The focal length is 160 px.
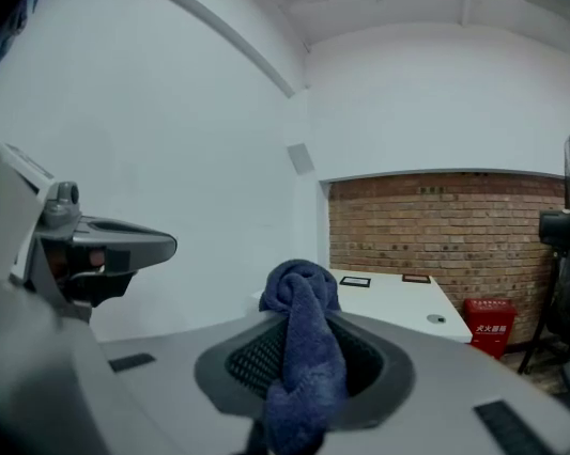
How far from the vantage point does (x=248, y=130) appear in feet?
2.677

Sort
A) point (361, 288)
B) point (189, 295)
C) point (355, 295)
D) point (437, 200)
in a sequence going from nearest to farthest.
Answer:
point (189, 295) < point (355, 295) < point (361, 288) < point (437, 200)

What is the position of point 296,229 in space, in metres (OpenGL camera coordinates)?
(0.088, -0.012, -1.207)

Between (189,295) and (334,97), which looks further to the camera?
(334,97)

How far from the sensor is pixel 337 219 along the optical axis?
1.257m

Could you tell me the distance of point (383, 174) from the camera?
952 millimetres

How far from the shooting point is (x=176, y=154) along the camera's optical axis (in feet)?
1.710

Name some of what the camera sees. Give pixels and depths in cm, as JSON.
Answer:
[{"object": "cloth", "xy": [303, 356], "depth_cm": 6.4}]

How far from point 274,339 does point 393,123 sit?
1.323 m

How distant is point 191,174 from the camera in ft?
1.889

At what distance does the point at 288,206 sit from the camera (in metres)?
1.123

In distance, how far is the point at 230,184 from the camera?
2.396 feet

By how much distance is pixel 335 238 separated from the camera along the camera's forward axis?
1263 millimetres

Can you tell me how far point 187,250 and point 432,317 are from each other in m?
0.879

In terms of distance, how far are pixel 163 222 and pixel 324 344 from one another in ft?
1.986

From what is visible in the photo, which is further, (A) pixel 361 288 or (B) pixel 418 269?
(B) pixel 418 269

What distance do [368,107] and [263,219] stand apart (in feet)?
3.645

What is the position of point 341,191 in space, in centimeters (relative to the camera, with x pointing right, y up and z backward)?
(45.6, 29.5, -124.0)
